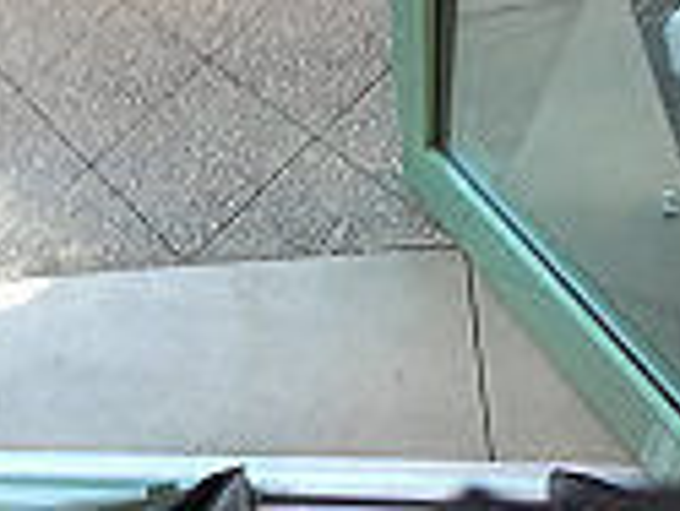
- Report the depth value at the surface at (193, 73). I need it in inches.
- About 61.6 inches.
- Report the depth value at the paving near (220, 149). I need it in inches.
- About 56.5 inches.
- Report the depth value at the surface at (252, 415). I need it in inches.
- About 45.3 inches.
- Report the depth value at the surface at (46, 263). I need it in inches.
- About 55.2 inches.
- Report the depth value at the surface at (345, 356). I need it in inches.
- About 45.5 inches.
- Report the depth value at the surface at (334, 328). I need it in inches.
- About 46.5 inches.
